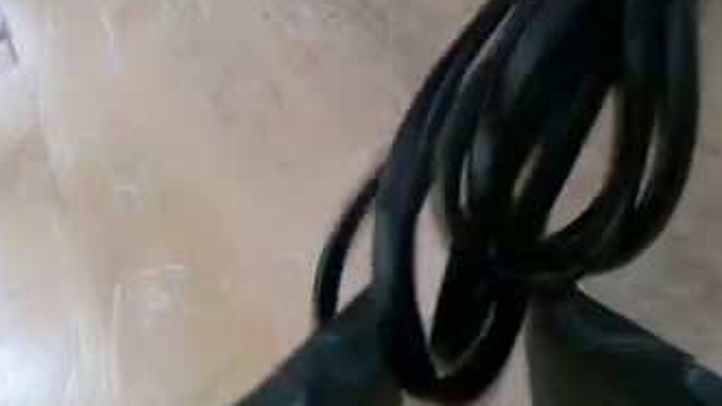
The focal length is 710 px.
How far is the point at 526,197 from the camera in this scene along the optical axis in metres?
0.099

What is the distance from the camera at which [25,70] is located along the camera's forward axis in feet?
0.956

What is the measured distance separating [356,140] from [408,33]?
0.032 metres

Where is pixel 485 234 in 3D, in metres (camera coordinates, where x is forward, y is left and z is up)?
(0.098, -0.017, -0.004)

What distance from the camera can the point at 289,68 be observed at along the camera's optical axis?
207 mm

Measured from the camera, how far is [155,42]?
249mm

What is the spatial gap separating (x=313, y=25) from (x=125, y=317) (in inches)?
3.87

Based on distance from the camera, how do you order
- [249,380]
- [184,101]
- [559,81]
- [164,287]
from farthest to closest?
[184,101], [164,287], [249,380], [559,81]

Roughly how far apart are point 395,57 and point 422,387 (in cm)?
11.0

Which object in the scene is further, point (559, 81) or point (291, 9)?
point (291, 9)

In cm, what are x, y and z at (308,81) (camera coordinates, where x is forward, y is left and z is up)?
(20.0, 1.4, 3.4)

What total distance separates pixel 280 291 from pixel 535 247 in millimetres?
90

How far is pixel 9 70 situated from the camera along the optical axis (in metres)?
0.298

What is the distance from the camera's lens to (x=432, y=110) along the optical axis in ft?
0.346

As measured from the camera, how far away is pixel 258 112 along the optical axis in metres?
0.207

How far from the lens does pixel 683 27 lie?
0.100m

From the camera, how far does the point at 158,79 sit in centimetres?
24.0

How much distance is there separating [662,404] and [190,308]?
0.482 feet

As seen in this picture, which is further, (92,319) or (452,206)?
(92,319)

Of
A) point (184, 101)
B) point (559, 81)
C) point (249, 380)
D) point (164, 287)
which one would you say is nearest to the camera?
point (559, 81)

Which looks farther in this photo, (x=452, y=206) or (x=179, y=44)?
(x=179, y=44)

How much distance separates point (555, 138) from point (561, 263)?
0.018 meters

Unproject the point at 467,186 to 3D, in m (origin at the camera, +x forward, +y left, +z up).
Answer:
(0.099, -0.015, 0.002)
